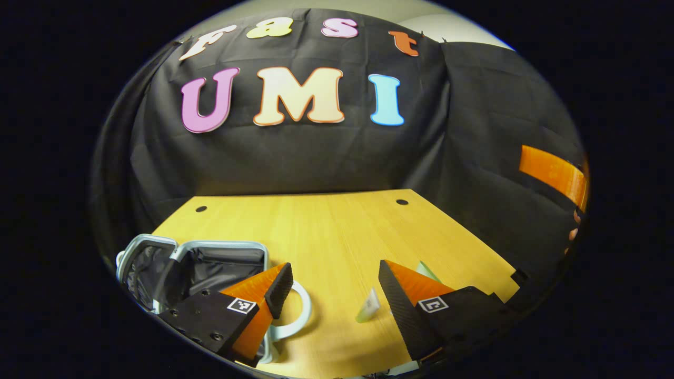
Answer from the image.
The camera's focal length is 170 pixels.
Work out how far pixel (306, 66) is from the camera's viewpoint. Around 46.0 centimeters
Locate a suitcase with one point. (210, 268)
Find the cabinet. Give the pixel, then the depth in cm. Cabinet not visible
